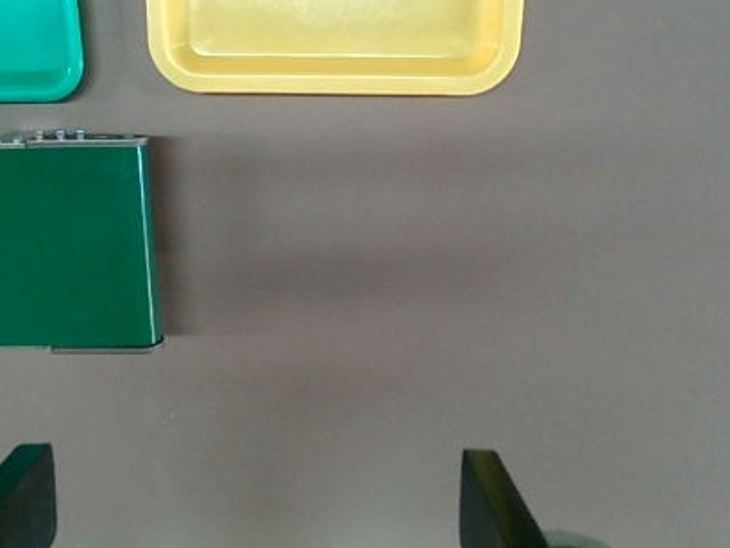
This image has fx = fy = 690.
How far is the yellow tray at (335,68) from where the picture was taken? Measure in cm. 50.1 cm
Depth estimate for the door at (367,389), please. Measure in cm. door not visible
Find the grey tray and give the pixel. grey tray not visible
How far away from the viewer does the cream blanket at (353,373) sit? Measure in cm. not visible
